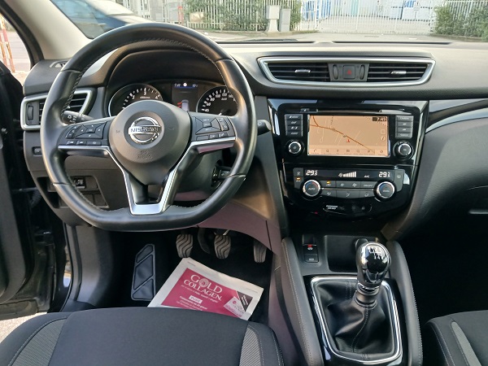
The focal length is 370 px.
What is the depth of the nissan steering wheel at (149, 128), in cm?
66.6
